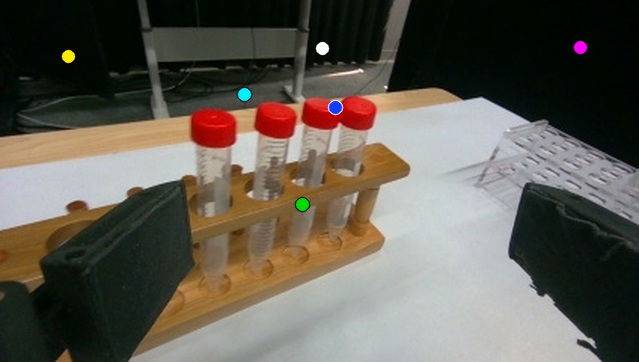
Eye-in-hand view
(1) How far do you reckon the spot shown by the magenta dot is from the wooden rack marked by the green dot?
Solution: 41.3 inches.
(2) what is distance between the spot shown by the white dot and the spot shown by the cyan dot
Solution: 29.9 inches.
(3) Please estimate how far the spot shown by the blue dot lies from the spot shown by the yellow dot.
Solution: 65.5 inches.
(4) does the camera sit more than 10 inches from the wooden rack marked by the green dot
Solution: No.
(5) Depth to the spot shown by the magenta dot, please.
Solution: 34.2 inches.
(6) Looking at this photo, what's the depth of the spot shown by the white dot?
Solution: 91.4 inches.
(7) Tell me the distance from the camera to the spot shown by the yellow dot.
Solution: 53.6 inches.
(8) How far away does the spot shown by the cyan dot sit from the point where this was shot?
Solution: 74.5 inches.
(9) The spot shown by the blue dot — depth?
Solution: 7.0 inches.
